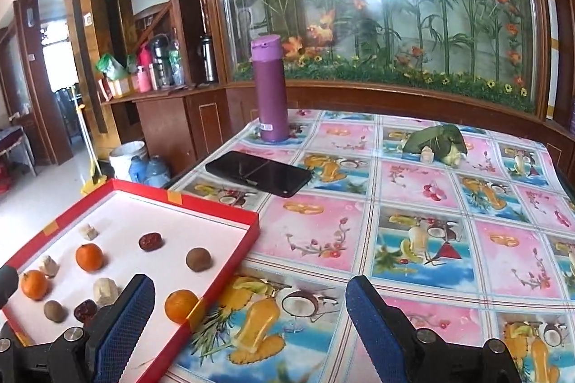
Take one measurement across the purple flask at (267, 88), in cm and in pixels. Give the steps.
True span ~ 6.1 cm
Edge pixels: (255, 90), (285, 87)
Span in the image = sqrt((285 - 255)**2 + (90 - 87)**2) = 30 px
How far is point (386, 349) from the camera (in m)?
0.071
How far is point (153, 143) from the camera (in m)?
1.776
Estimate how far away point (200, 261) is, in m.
0.275
